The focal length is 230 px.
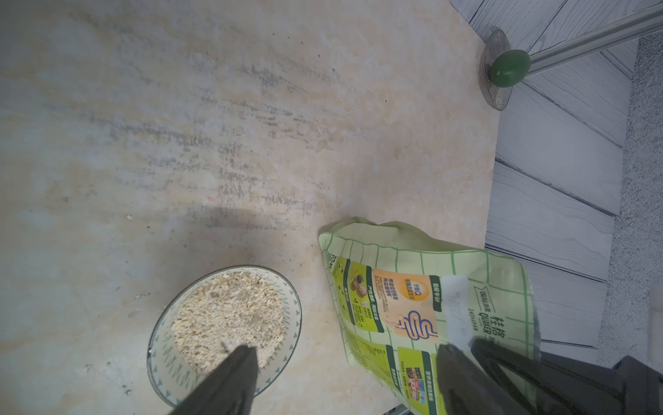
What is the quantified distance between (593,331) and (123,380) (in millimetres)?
795

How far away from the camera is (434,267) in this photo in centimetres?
17.5

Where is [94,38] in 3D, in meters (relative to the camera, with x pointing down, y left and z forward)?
(-0.126, 0.181, 0.173)

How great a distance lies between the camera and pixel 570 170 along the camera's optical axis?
0.513 metres

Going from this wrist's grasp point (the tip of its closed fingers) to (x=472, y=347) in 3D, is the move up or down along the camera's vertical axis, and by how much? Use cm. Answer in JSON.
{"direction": "down", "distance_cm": 3.8}

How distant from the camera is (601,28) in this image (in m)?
0.461

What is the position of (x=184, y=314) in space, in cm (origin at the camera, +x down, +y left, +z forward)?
(7.2, 12.7, 19.0)

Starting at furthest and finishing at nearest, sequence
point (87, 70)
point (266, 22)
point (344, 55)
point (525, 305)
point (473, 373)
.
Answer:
1. point (344, 55)
2. point (266, 22)
3. point (87, 70)
4. point (525, 305)
5. point (473, 373)

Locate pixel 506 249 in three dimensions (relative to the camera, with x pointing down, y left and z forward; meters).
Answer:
(0.070, -0.426, 0.588)

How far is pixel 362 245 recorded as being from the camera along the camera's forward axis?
23.2 centimetres

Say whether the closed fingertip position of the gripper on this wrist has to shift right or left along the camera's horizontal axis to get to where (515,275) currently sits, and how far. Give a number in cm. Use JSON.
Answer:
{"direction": "right", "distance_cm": 11.3}

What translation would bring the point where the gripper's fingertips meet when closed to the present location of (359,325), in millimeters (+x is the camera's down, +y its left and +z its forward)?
(54, -22, 150)

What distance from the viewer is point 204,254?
0.745 ft

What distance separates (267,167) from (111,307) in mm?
175

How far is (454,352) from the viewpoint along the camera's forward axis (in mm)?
85

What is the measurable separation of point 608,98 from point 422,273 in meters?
0.630

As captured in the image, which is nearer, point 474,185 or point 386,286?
point 386,286

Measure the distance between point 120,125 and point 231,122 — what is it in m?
0.084

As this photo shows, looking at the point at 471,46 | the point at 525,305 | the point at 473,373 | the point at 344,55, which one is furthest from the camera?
the point at 471,46

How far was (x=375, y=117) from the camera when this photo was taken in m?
0.340

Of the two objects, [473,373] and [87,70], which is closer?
[473,373]

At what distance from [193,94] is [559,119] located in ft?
2.326

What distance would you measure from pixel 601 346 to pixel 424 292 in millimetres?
605

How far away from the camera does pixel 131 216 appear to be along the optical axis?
19.3 cm

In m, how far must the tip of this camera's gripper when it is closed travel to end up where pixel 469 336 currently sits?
0.127

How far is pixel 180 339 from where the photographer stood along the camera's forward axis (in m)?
0.194
